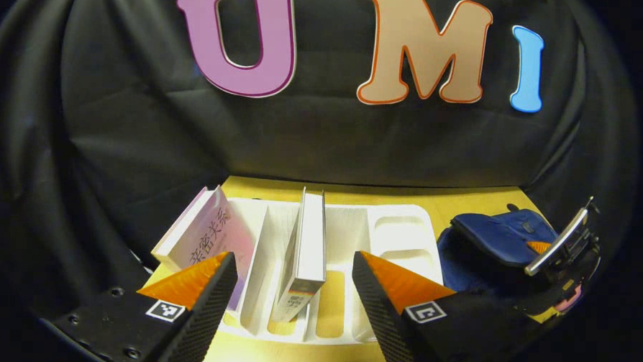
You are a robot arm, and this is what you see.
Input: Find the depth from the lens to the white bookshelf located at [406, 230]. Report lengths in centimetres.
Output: ~32.9 cm
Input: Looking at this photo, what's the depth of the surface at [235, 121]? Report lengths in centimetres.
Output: ~50.1 cm
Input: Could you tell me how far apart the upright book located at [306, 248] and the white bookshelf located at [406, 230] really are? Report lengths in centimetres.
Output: ~18.3 cm
